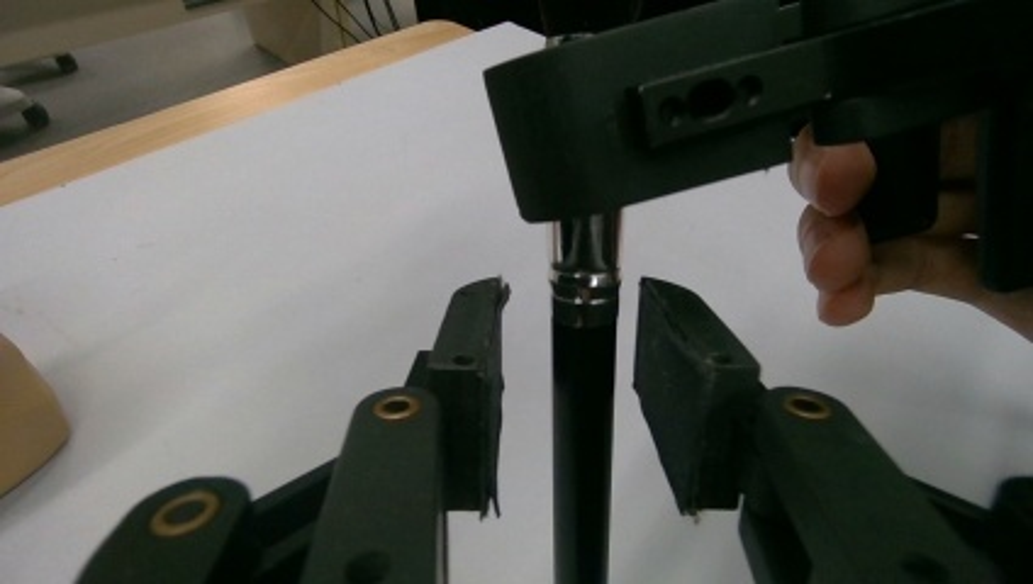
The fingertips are 4.6 in off the table.
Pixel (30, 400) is 1.1 in above the table.
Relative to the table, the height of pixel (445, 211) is 0.0 in.
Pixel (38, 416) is 0.9 in above the table.
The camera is 8.1 in above the table.
